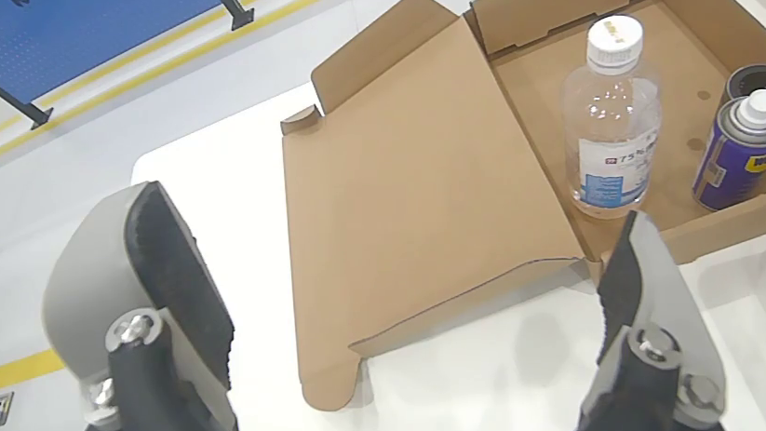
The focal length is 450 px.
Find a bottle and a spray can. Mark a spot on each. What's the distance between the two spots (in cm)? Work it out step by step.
Bottle: at (611, 96), depth ≈ 27.8 cm
Spray can: at (752, 129), depth ≈ 28.4 cm
Difference across the image ≈ 10.0 cm
Depth difference = 28.4 − 27.8 = 0.6 cm
Total distance = √(difference across the image² + depth difference²) = √(10.0² + 0.6²) = 10.0 cm
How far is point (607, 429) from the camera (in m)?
0.070
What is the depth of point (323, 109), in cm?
55.6
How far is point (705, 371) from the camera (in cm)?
8.3
